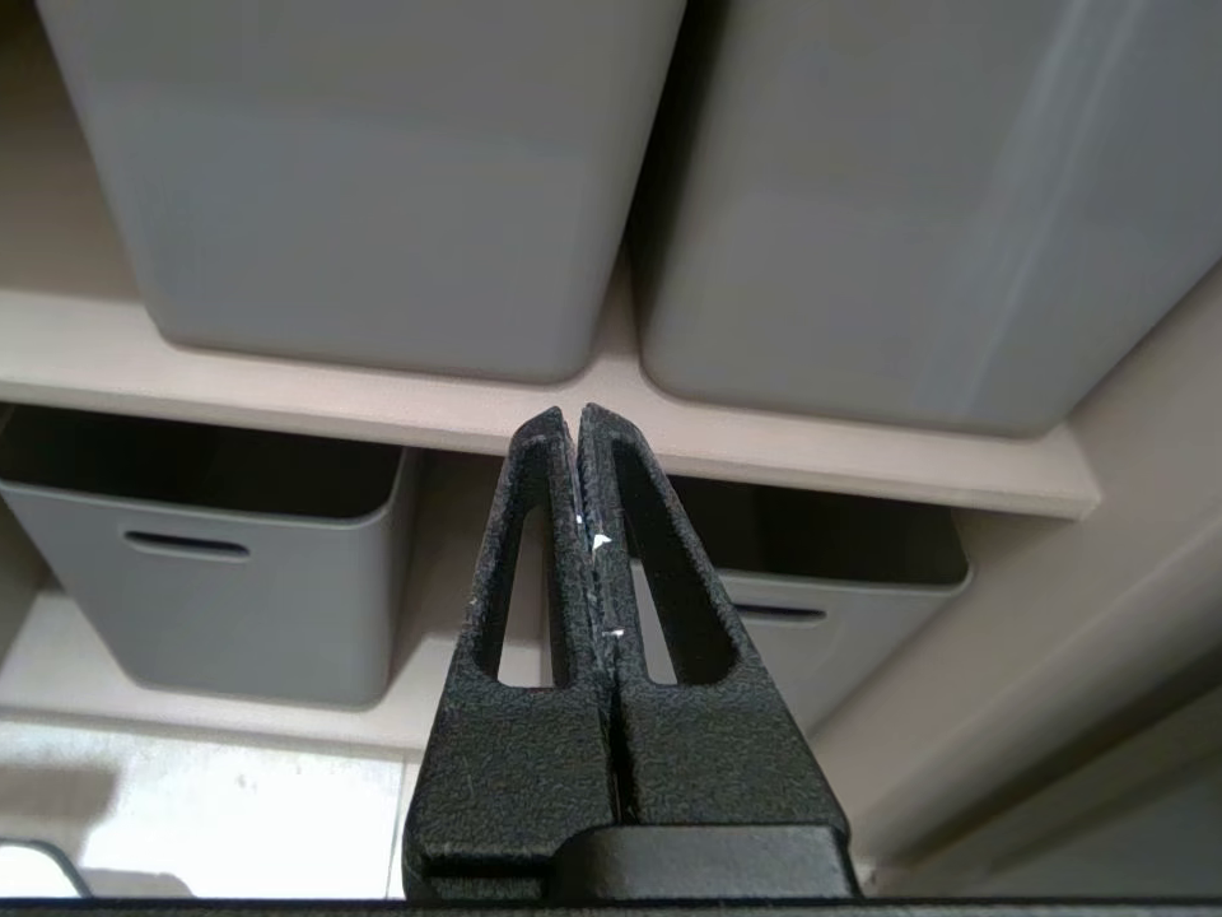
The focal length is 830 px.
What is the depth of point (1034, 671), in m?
0.475
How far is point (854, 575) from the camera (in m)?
0.640
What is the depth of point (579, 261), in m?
0.370
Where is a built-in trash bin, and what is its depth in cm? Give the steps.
Pixel: (217, 533)
Opposite edges: (32, 539), (401, 579)
Apparent span = sqrt((401 - 32)^2 + (579 - 539)^2) = 371 px
True span: about 24.1 cm
Depth = focal length * true span / apparent span = 830 * 24.1 / 371 = 53.9 cm
